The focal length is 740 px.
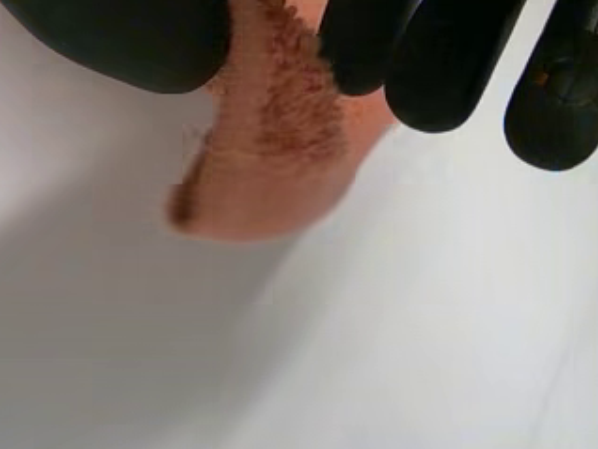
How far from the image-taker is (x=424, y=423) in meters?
0.370

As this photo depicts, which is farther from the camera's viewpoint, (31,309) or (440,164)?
(440,164)

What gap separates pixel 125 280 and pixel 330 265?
104 mm

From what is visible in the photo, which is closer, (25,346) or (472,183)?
(25,346)

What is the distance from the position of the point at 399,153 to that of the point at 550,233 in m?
0.122

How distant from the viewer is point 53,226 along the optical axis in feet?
0.997

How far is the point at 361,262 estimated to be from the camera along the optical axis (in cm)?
38.2

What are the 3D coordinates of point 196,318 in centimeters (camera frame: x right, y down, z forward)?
(-4.4, 4.0, 32.5)

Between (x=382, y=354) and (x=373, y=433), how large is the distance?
0.038 m

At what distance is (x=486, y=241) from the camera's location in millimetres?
433

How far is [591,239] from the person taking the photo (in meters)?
0.489

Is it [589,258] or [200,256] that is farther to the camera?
[589,258]

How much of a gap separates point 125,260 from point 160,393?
2.21 inches

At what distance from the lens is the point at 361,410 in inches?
13.95

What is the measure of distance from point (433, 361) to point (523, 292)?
0.088m

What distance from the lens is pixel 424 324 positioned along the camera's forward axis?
39.0 cm

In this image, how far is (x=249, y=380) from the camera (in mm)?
329

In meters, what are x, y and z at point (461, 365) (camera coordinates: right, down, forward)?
(0.085, 0.073, 0.394)

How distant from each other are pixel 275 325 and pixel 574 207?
0.250 m

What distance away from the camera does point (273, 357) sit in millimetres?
339

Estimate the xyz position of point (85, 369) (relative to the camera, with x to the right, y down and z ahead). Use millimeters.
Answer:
(-82, 55, 296)
